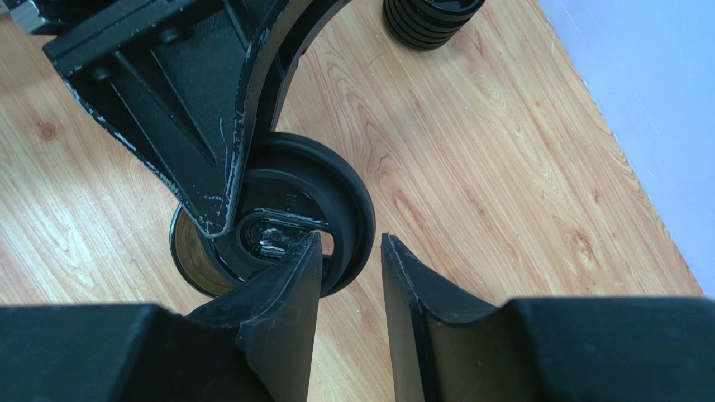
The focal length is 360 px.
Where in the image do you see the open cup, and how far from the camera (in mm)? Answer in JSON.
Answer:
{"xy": [191, 260], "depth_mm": 231}

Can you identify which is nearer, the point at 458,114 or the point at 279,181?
the point at 279,181

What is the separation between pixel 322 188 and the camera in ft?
0.478

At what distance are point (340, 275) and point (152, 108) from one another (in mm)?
102

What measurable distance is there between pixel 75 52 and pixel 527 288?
0.458 meters

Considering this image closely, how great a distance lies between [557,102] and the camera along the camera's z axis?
48.5 centimetres

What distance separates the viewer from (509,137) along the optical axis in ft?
1.477

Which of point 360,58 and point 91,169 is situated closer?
point 91,169

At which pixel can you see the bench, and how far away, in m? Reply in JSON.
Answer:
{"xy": [503, 167], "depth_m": 0.441}

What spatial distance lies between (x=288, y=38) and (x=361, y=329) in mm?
290

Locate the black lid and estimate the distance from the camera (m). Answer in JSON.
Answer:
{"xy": [294, 209], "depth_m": 0.153}

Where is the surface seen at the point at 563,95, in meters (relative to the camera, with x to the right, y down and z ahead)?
(0.288, -0.143, 0.490)

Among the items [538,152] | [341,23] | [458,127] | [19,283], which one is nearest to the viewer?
[19,283]

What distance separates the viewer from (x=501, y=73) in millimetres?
461

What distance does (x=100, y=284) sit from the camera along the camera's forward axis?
0.964 feet

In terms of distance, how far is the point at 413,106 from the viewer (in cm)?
41.2

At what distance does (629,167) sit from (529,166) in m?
0.184

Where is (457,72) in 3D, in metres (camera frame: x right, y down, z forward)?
(0.128, -0.155, 0.439)

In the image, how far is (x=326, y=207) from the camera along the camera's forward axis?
146 millimetres

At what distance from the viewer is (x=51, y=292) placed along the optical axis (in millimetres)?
283
